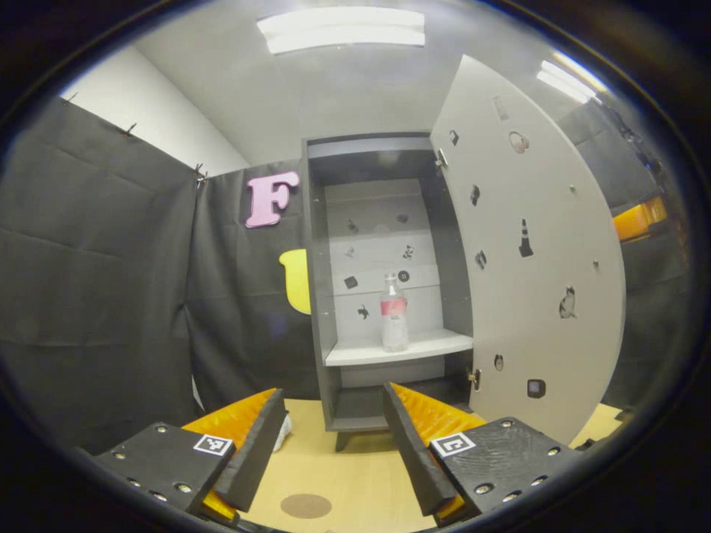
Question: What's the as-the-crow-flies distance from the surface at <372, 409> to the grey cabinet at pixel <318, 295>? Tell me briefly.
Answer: approx 402mm

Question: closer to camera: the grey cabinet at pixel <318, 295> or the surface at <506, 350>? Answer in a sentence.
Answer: The surface at <506, 350> is closest.

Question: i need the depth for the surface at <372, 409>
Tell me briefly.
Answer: Looks like 550mm.

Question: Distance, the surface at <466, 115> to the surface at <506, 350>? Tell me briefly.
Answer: About 523mm, straight-line.

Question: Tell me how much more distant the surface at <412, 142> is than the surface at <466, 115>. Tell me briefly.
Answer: 240mm farther.

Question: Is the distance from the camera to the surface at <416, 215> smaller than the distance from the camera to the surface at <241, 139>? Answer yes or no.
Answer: Yes.

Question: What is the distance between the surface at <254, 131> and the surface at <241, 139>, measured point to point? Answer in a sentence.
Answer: They're about 217mm apart.

